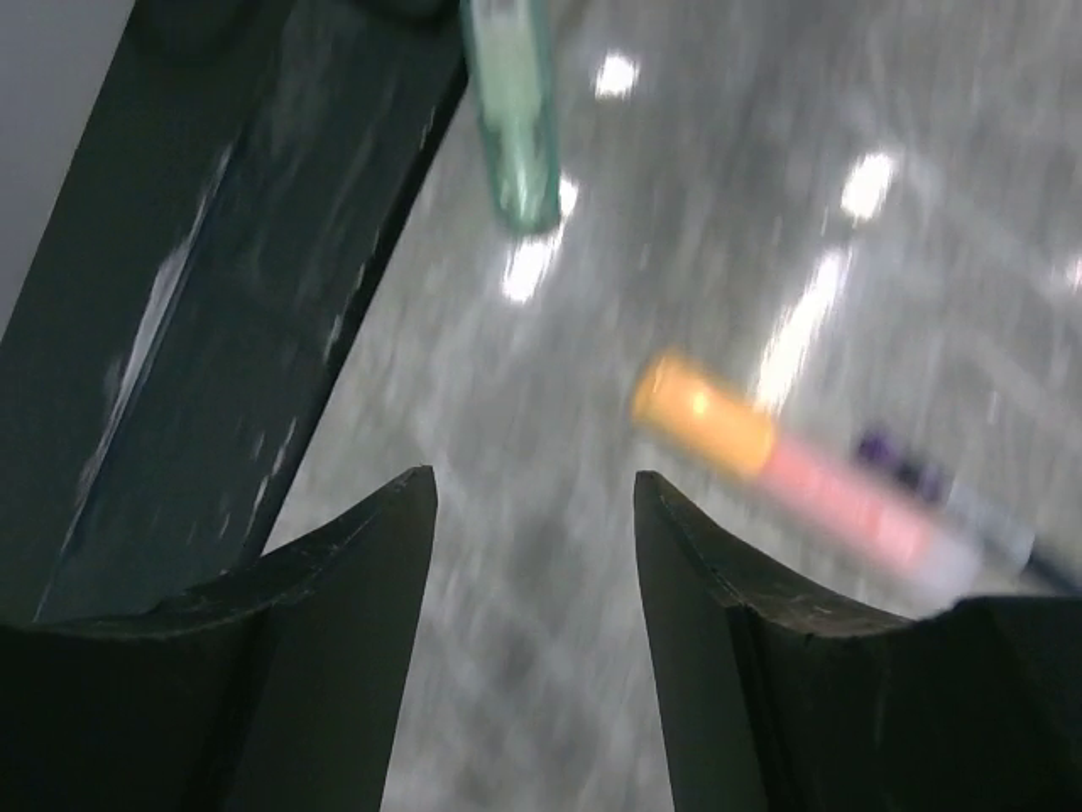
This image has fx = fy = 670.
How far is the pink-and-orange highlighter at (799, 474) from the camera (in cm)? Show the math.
Physical span ≈ 12.7 cm
Edge pixels: (642, 379), (973, 581)
Span in the image = √((973 - 642)² + (581 - 379)²) = 388 px
Distance = focal length · physical span / span in the image = 670 · 12.7 / 388 = 21.9 cm
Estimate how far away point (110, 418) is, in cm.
24.1
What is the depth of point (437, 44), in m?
0.230
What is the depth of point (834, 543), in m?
0.218
